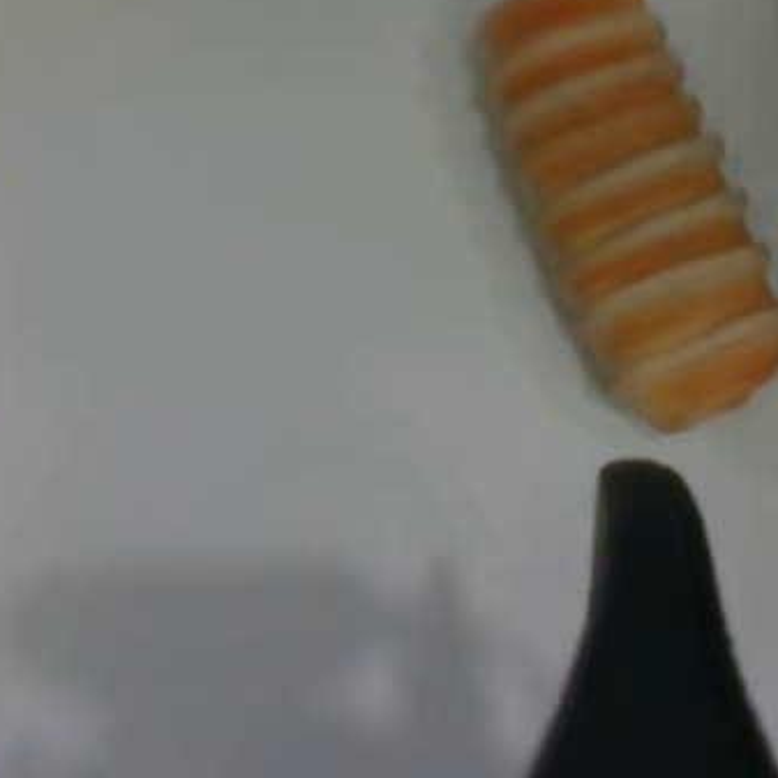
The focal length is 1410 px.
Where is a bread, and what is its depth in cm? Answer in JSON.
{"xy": [659, 264], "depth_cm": 42.2}
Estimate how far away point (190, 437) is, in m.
0.43
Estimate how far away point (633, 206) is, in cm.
42.7
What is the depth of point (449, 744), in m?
0.41
